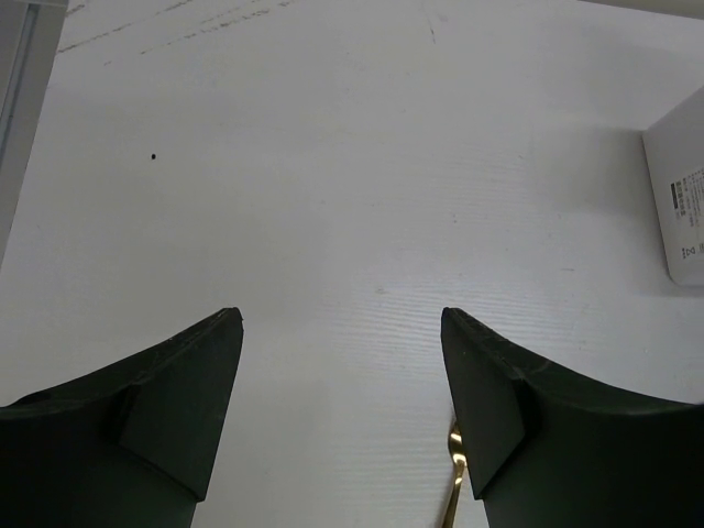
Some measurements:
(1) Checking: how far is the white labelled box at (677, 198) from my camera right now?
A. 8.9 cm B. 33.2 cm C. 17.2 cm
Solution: B
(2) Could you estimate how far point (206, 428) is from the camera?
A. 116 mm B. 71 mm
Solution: A
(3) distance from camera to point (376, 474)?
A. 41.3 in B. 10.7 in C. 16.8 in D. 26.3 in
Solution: B
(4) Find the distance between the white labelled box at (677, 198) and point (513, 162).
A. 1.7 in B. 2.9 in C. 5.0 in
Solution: C
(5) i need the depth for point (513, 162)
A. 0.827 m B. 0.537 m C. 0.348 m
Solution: C
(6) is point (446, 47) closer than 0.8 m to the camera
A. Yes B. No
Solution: A
